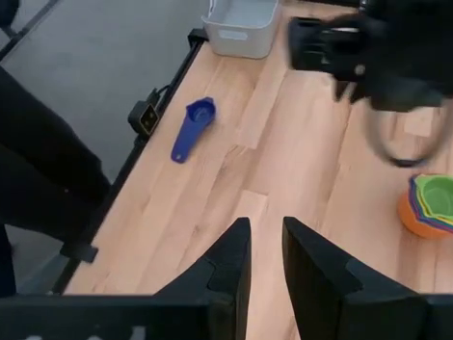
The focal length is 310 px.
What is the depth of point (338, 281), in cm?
6.3
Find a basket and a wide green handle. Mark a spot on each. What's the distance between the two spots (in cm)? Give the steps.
Basket: pixel (247, 18), depth ≈ 69.3 cm
Wide green handle: pixel (452, 203), depth ≈ 40.6 cm
Gap across the image ≈ 46.7 cm
Depth gap = 69.3 - 40.6 = 28.7 cm
Distance = sqrt(gap across the image^2 + depth gap^2) = sqrt(46.7^2 + 28.7^2) = 54.8 cm
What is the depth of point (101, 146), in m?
1.623
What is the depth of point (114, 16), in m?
2.136
